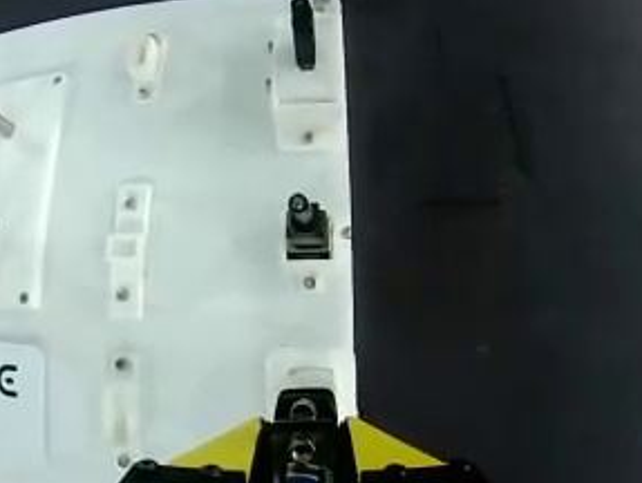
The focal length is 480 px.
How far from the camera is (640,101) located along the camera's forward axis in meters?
0.219

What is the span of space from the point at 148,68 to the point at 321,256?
0.119 metres

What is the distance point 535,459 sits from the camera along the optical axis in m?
0.179

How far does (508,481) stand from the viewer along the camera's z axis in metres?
0.178

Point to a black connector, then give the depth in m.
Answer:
(303, 226), 0.170 m

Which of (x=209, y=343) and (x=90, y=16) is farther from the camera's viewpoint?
(x=90, y=16)

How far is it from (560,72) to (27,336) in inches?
11.67

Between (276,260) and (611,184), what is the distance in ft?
0.559

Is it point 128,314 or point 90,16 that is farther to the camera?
point 90,16

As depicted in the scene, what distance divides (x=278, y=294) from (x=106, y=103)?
0.413ft

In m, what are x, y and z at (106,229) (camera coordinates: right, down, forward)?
(-0.094, -0.006, 0.194)

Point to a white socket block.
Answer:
(309, 372)

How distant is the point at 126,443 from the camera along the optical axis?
0.174m

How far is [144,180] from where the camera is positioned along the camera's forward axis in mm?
199

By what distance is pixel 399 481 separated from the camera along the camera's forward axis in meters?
0.079

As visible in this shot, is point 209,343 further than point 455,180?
No

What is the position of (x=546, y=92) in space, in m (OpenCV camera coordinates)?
(0.117, -0.078, 0.218)

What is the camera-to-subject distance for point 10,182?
0.193m

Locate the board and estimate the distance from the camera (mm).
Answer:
[206, 101], 207 mm

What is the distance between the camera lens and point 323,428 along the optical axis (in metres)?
0.105
